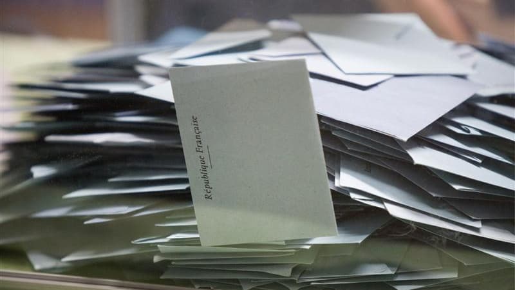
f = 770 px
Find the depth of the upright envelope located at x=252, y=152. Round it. Approximately 55 cm.
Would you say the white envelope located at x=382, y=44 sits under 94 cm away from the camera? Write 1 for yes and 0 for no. 1
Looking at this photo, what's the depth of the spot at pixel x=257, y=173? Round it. Approximately 55 cm.
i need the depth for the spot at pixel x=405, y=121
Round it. Approximately 57 cm.
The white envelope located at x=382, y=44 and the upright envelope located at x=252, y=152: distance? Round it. Approximately 23 cm.
